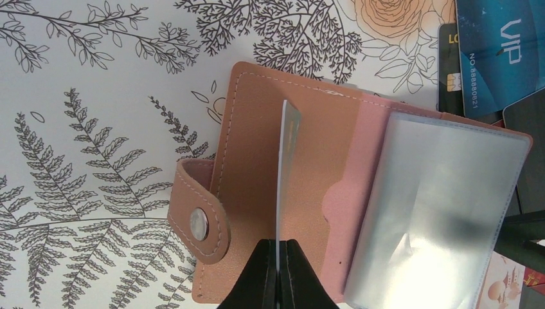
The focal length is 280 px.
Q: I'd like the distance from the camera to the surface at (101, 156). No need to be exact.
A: 109 mm.
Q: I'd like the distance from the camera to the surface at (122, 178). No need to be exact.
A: 112 mm.
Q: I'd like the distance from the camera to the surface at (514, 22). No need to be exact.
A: 136 mm.
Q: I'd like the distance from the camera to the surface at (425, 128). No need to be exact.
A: 118 mm.
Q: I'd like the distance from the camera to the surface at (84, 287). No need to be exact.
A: 117 mm.
